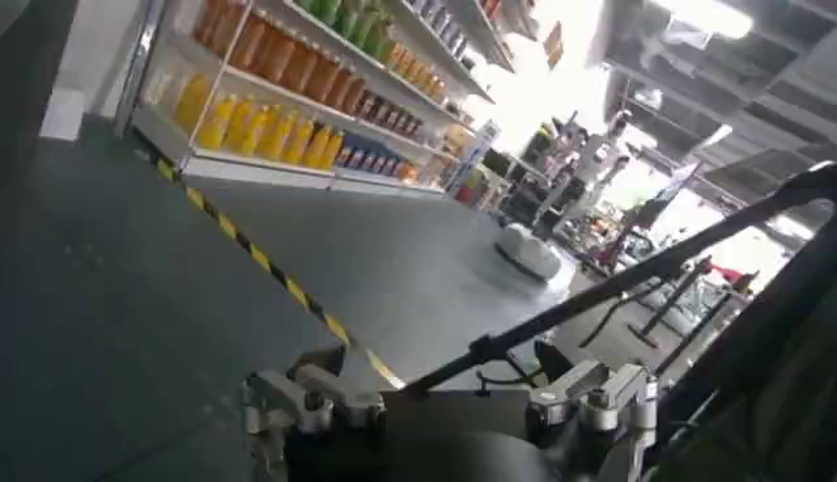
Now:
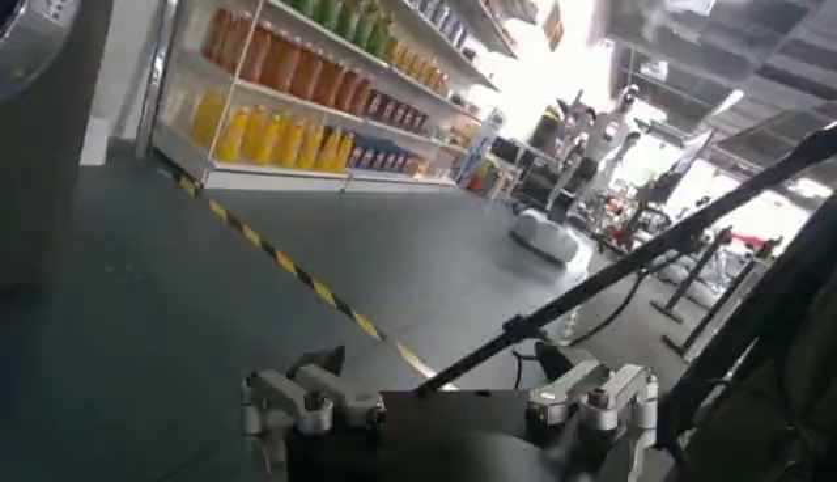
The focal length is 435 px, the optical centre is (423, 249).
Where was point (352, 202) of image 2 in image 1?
[337, 201]
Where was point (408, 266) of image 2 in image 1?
[387, 271]
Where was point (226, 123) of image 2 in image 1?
[211, 109]
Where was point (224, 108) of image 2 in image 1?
[210, 93]
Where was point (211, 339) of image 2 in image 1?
[168, 332]
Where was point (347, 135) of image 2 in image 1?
[336, 133]
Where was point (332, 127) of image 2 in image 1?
[322, 124]
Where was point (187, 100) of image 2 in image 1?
[173, 81]
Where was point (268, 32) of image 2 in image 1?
[263, 20]
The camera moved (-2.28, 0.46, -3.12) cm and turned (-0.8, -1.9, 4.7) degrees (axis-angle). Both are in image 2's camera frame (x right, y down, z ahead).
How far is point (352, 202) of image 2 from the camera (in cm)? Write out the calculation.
In image 1: (337, 201)
Lens distortion: small
Corrected for the turn = (337, 201) rotated by (0.8, 1.9, -4.7) degrees = (348, 202)
Disparity in x = 348 − 352 = -4 px, too small to triangulate
Depth ≈ 264.0 cm
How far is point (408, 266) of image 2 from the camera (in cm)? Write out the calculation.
In image 1: (387, 271)
Lens distortion: small
Corrected for the turn = (387, 271) rotated by (0.8, 1.9, -4.7) degrees = (403, 267)
Disparity in x = 403 − 408 = -5 px, too small to triangulate
Depth ≈ 211.3 cm
